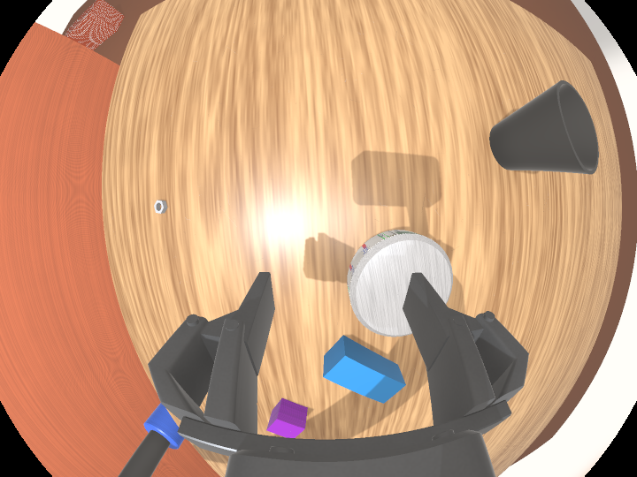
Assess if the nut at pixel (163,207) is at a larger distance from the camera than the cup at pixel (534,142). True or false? true
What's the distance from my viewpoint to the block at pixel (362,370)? The camera is 17 centimeters from the block at pixel (362,370).
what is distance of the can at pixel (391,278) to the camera Depth: 15 centimeters.
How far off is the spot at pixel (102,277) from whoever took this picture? 29 centimeters from the camera.
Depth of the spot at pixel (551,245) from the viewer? It's about 17 centimeters away.
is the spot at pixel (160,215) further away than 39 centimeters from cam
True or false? false
